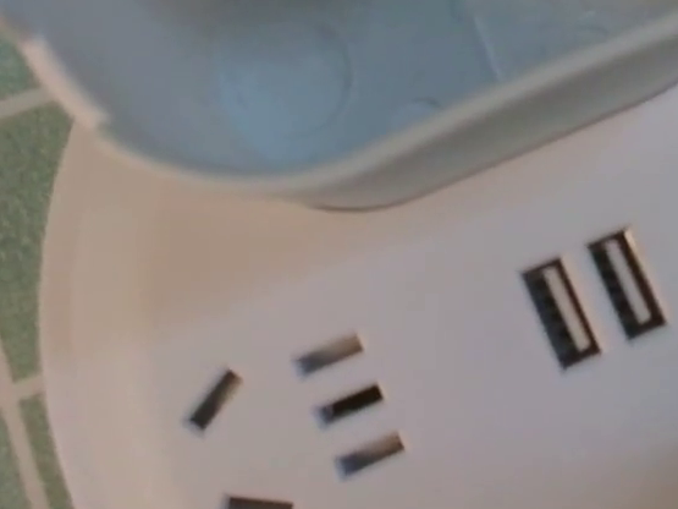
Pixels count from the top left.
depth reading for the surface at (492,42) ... 133 mm
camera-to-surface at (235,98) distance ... 134 mm
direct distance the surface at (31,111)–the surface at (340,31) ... 54 mm
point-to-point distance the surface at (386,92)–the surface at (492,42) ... 14 mm
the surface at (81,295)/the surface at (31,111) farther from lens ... the surface at (31,111)
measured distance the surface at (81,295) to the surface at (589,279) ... 60 mm
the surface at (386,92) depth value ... 134 mm
